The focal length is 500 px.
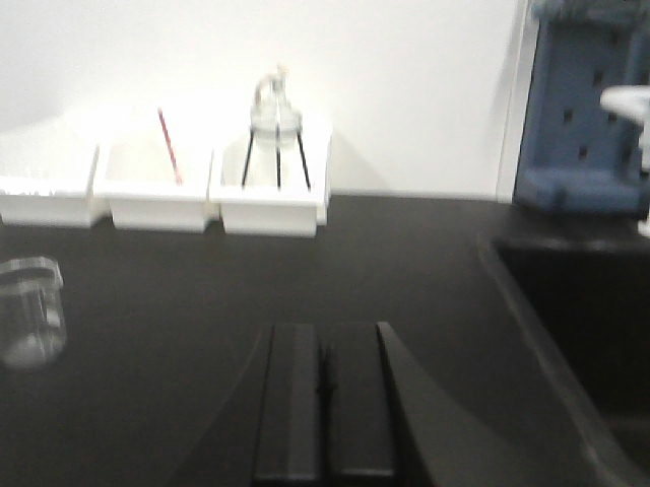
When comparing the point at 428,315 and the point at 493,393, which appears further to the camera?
the point at 428,315

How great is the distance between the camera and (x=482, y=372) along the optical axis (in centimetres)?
43.9

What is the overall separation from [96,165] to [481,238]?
554 mm

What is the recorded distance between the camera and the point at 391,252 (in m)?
0.675

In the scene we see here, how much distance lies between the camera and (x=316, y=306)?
1.764 ft

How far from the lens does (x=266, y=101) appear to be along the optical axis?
0.731m

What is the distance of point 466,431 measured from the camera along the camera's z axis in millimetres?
76

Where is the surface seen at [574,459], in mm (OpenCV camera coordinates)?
(174, 160, 351)

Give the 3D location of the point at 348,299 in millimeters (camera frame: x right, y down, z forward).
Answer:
(28, 79, 555)

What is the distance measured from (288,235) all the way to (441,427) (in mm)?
644

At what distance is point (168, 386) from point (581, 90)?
2.449 ft

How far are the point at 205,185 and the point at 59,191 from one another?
0.199 meters

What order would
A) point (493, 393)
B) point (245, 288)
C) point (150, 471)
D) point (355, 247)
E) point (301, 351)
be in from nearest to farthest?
point (301, 351) < point (150, 471) < point (493, 393) < point (245, 288) < point (355, 247)

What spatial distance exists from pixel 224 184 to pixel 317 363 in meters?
0.646

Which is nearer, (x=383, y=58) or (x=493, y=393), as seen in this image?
(x=493, y=393)

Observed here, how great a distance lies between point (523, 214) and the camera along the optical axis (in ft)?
2.672

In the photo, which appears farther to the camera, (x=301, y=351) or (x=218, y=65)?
(x=218, y=65)

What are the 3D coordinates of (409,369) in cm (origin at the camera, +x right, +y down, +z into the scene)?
(1.7, 2.7, 9.7)

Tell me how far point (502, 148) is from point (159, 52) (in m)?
0.604

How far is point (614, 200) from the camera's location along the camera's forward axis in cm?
77.9

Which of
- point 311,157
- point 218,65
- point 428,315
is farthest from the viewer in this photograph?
point 218,65

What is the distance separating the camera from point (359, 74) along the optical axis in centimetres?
84.5

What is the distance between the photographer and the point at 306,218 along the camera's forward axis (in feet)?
2.327
